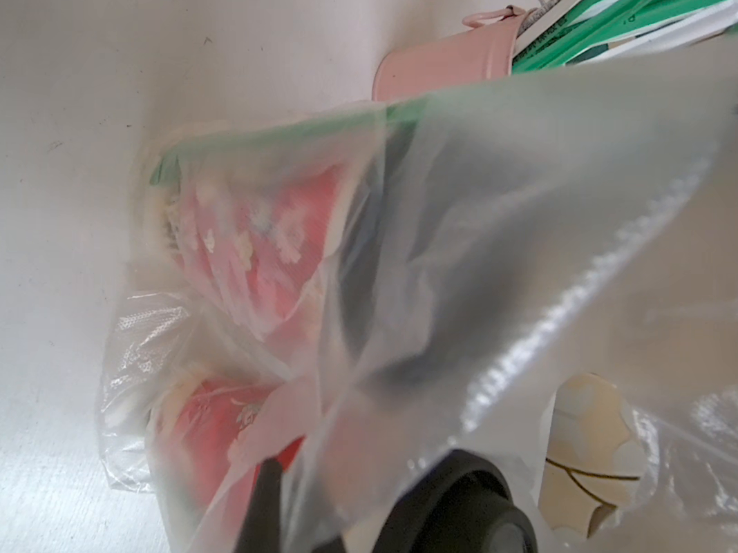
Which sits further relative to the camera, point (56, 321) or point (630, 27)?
point (630, 27)

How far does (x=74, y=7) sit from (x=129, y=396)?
0.636 ft

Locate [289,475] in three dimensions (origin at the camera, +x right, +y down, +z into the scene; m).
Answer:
(-0.016, 0.035, 0.091)

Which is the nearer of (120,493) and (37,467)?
(37,467)

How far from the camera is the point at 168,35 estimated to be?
236mm

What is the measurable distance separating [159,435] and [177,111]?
0.556ft

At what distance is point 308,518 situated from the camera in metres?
0.08

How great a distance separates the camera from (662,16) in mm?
285

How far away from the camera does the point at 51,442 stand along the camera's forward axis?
8.58 inches

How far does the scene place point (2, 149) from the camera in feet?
0.60

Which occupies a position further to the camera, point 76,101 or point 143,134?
point 143,134

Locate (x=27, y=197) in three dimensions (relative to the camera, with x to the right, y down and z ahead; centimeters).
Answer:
(-16.3, -3.5, 19.3)

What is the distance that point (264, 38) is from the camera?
28.4 centimetres

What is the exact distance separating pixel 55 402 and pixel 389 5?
1.188 ft

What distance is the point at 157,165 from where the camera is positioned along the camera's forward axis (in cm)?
24.0

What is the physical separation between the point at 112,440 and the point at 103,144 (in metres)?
0.15

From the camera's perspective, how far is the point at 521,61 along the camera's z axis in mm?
317
